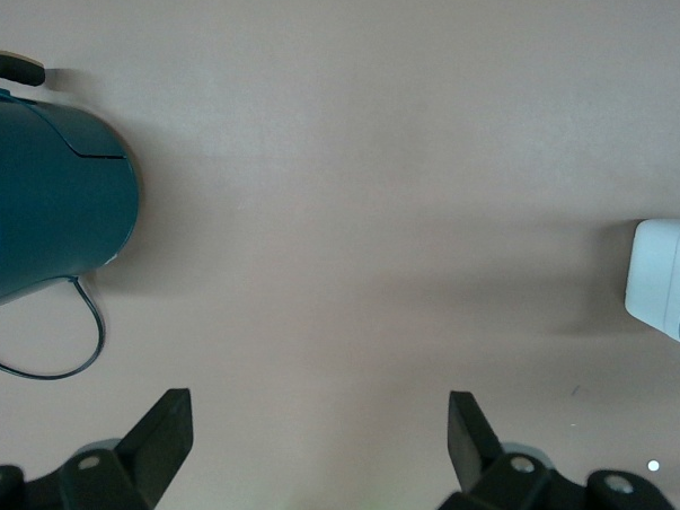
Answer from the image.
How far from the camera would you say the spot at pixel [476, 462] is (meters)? ~0.119 meters
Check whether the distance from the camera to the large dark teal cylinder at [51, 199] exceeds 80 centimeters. nope
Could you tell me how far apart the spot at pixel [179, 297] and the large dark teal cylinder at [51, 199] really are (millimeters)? ~242 millimeters
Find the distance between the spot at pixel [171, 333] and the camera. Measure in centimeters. ~64.9 centimeters
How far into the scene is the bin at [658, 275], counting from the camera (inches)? ~21.6 inches
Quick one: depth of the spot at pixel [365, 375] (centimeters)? ~65.6 centimeters
